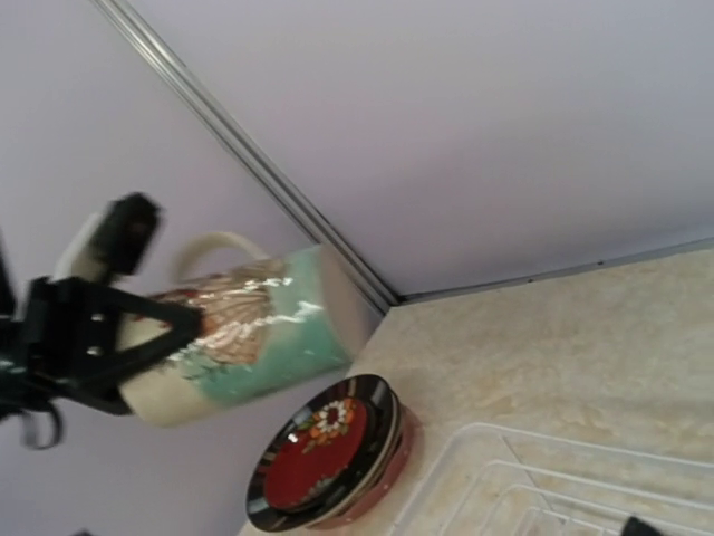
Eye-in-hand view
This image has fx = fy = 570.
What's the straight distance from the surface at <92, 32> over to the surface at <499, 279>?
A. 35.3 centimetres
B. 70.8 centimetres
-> B. 70.8 centimetres
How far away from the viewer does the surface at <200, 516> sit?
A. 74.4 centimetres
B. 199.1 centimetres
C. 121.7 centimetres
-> A. 74.4 centimetres
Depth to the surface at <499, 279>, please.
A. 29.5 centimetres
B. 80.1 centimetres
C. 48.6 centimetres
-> B. 80.1 centimetres
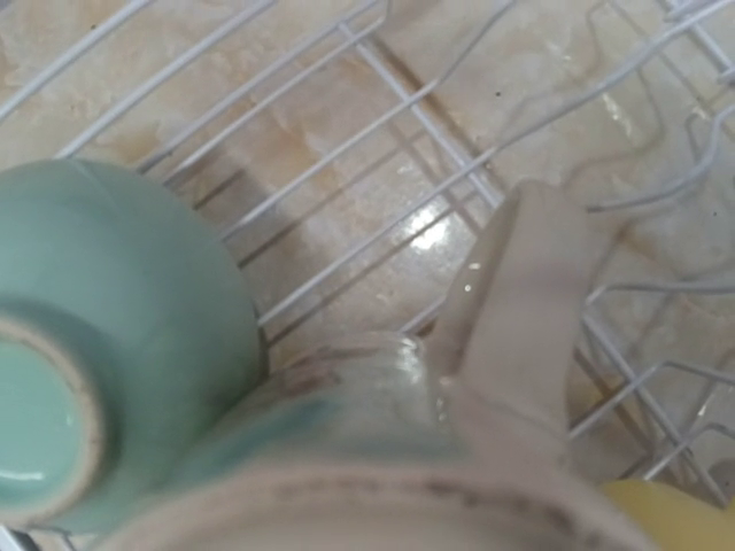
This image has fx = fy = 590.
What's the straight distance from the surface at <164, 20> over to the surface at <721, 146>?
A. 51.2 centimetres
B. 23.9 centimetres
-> B. 23.9 centimetres
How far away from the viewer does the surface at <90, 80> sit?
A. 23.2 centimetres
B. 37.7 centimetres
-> A. 23.2 centimetres
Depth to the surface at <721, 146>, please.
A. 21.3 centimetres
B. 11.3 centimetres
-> A. 21.3 centimetres
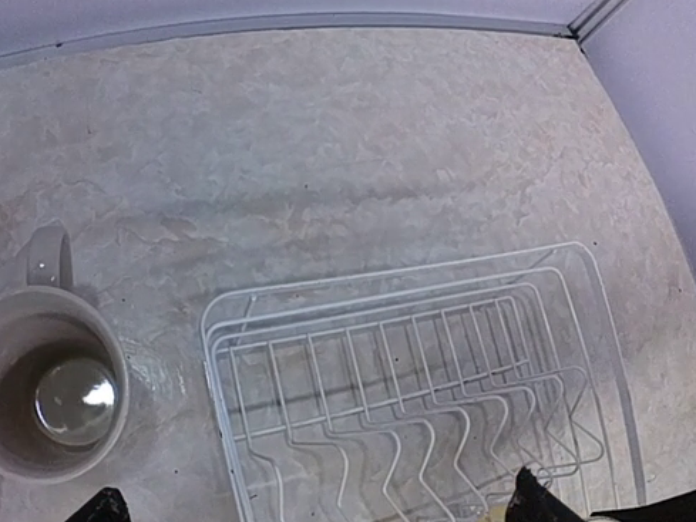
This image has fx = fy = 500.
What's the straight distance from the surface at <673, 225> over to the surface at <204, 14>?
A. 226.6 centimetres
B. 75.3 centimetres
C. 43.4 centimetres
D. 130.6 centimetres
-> B. 75.3 centimetres
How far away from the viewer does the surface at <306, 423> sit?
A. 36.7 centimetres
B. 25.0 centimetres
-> A. 36.7 centimetres
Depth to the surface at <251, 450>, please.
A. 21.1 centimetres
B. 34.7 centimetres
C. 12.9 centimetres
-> B. 34.7 centimetres
